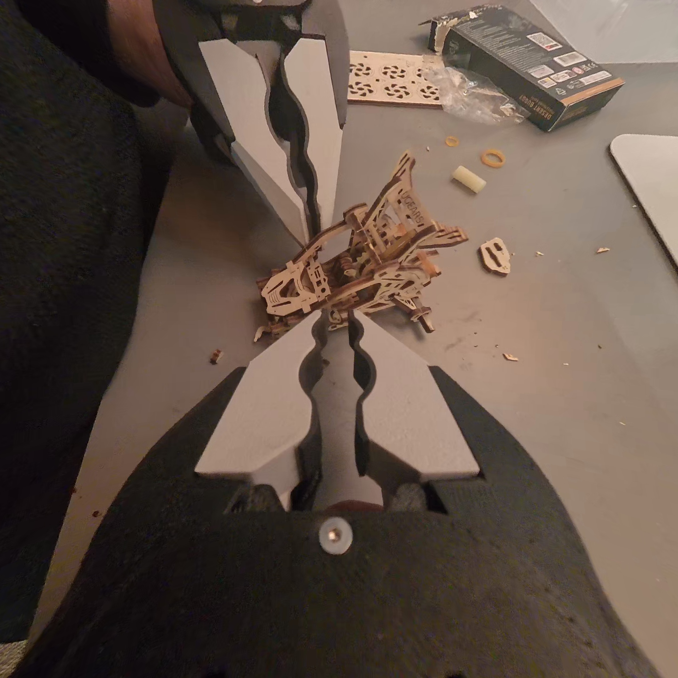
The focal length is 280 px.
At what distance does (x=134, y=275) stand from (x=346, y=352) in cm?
14.1

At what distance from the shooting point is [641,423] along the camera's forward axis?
0.168 meters

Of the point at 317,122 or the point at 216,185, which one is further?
the point at 216,185

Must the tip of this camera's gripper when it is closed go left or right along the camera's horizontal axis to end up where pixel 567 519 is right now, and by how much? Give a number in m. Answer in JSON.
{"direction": "right", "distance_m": 0.045}

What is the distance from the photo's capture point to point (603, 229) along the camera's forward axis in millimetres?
230

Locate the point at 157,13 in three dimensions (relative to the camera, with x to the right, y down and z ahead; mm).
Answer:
(-78, -140, 122)

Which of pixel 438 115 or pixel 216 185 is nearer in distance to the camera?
pixel 216 185

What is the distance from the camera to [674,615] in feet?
0.432

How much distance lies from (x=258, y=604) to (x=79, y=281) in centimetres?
16.0

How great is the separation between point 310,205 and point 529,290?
0.532 feet

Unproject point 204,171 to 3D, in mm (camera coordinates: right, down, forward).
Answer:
(-109, -135, 230)

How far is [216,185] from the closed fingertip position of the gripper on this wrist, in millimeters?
161

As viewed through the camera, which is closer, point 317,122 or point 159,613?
point 159,613

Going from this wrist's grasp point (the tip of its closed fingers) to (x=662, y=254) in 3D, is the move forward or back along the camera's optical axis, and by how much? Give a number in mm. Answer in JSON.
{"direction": "forward", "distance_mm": 70}

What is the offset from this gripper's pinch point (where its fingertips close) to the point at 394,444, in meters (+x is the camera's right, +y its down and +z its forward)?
(0.013, 0.041, -0.083)

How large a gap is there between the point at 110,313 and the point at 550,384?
25.9cm

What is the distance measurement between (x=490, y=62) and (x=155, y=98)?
0.316m

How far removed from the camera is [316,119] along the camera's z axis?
0.497 ft

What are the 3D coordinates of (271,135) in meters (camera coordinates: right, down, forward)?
(-0.034, -0.103, 0.144)

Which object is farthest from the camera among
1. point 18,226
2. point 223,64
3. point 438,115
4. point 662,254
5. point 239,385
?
point 438,115

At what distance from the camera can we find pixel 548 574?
0.159ft

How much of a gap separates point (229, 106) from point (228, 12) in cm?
3.9

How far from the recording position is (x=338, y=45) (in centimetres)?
14.9

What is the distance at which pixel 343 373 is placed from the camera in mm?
170

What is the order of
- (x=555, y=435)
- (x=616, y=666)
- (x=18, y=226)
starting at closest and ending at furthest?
(x=616, y=666) → (x=18, y=226) → (x=555, y=435)

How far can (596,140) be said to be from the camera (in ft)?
0.911

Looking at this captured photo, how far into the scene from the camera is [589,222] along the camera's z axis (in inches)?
9.12
